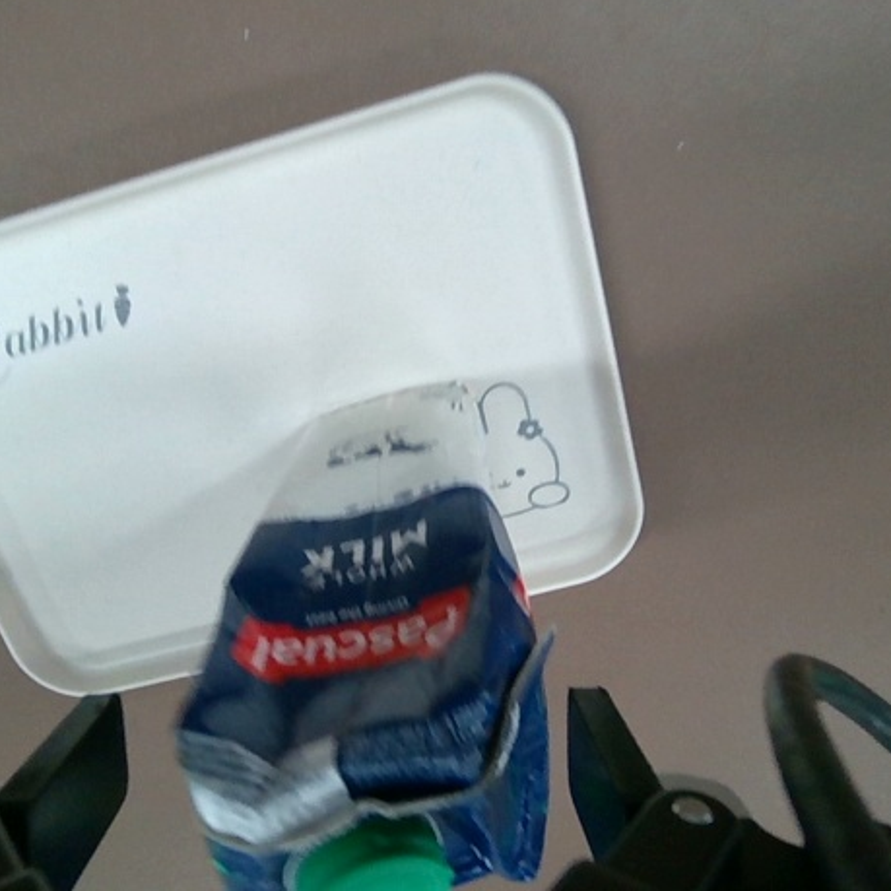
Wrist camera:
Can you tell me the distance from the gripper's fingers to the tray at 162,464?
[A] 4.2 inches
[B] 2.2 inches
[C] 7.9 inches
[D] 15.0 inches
C
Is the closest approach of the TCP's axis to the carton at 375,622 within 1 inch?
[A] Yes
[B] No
A
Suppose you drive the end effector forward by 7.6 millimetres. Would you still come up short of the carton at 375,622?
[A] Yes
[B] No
A
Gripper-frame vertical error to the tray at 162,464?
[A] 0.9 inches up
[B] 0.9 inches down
A
